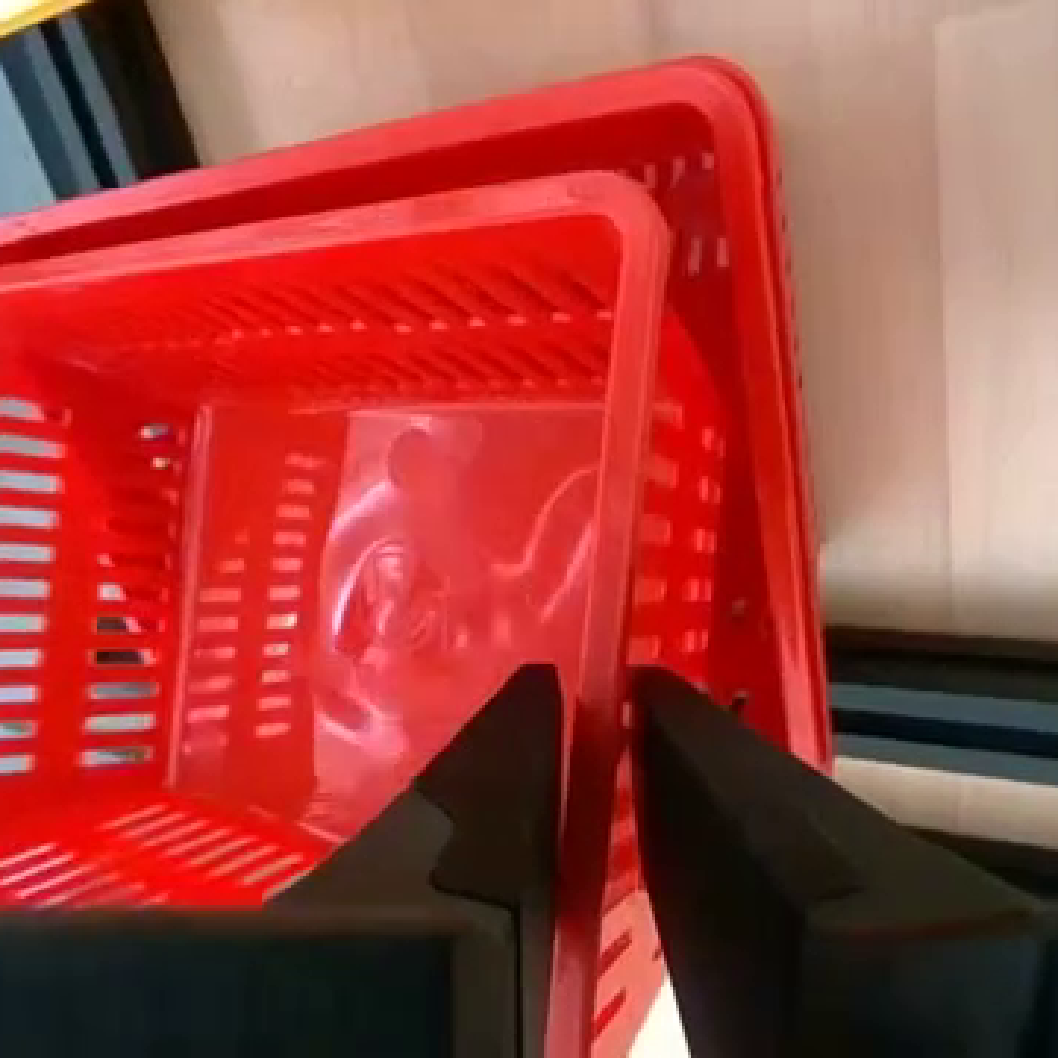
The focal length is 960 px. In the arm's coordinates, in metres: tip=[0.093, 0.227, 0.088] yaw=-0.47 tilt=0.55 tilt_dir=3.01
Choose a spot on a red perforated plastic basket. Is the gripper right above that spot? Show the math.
Red perforated plastic basket: pixel (659, 121)
Spot straight below the gripper: (696, 599)
Gap right in the image: about -0.012 m
Gap up in the image: about 0.058 m
Image right, in the arm's axes = (cos(yaw), sin(yaw)) = (cos(-0.47), sin(-0.47)) = (0.892, -0.453)
Image up, in the arm's axes = (-sin(yaw), cos(yaw)) = (0.453, 0.892)
Move = gap right * image right + gap up * image up = -0.012 * (0.892, -0.453) + 0.058 * (0.453, 0.892) = (0.016, 0.057) m
Target = tip + move = (0.093, 0.227) + (0.016, 0.057) = (0.109, 0.284) m
Length of the move = sqrt(0.016^2 + 0.057^2) = 0.059 m
Lined up (within 0.02 m)? 0.059 >= 0.02, so no
